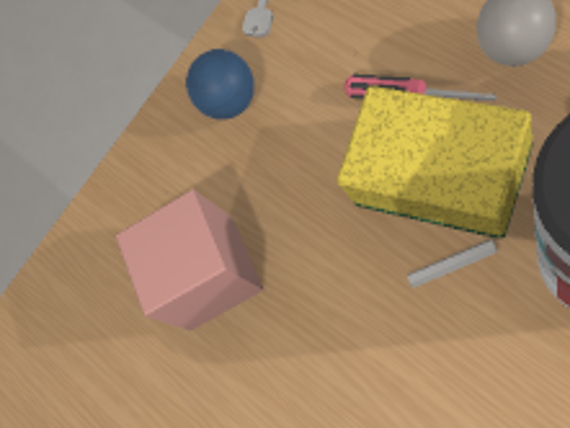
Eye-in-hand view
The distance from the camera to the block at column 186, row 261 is 37.5 centimetres.
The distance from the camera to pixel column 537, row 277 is 35.5 centimetres.
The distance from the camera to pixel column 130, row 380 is 42.6 centimetres.
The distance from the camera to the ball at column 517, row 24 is 36.3 centimetres.
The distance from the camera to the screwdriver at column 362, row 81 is 41.6 centimetres.
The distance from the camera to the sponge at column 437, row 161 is 35.5 centimetres.
